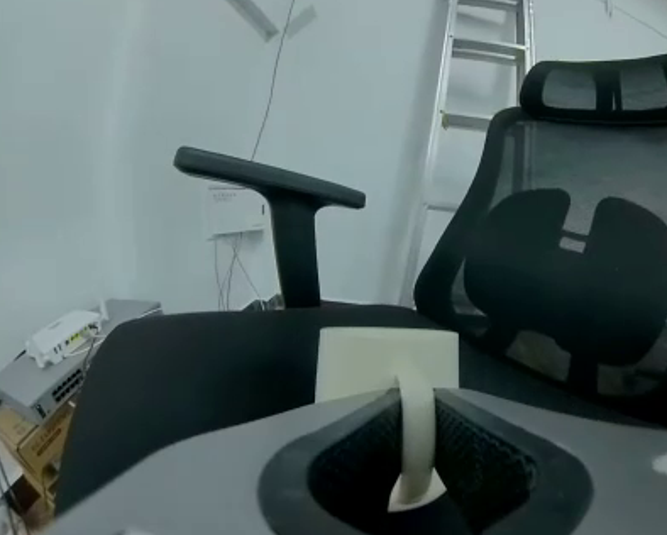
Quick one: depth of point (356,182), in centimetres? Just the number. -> 116.4
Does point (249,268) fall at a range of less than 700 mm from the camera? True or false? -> False
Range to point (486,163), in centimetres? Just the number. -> 43.0
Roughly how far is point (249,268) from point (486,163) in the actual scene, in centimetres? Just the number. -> 110.2
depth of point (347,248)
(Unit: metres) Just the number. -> 1.269
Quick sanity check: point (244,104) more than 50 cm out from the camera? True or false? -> True
